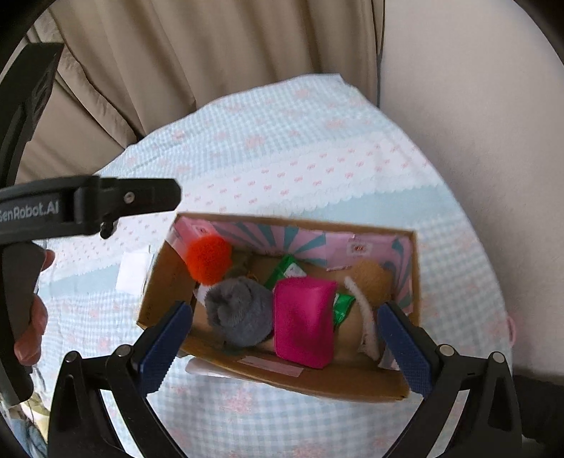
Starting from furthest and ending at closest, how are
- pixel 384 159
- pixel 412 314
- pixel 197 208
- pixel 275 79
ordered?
pixel 275 79 → pixel 197 208 → pixel 384 159 → pixel 412 314

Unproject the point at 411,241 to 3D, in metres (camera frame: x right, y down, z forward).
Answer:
(0.133, 0.011, 0.198)

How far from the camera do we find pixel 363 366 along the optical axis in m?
0.22

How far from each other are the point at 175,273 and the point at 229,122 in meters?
0.45

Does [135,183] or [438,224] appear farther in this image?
[438,224]

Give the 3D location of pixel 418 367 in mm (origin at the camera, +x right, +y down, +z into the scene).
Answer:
(53, 52, 60)

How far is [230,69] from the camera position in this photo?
0.63m

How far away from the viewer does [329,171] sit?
0.40 meters

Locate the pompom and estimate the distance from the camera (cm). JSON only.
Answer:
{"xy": [208, 259], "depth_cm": 28.3}

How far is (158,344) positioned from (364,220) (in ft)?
1.06

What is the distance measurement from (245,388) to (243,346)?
2.84 inches

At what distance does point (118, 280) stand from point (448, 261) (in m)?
0.65

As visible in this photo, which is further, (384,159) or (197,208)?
(197,208)

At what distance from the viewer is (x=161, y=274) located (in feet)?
0.88

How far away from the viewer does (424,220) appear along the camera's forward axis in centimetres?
30.9

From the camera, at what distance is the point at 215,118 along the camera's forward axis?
57.1 centimetres

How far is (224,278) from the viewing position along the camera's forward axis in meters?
0.29

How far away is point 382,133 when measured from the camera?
432 millimetres
